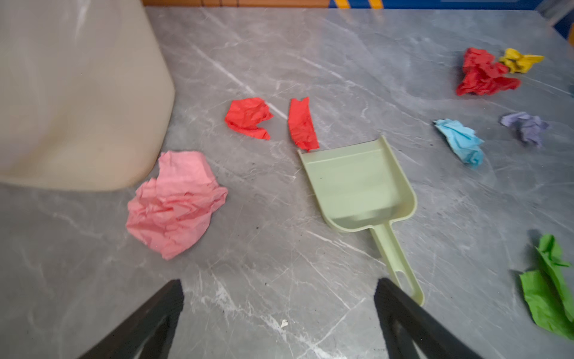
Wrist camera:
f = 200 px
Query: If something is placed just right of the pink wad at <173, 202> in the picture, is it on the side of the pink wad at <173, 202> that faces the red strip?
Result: yes
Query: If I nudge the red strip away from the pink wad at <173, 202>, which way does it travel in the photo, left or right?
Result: right
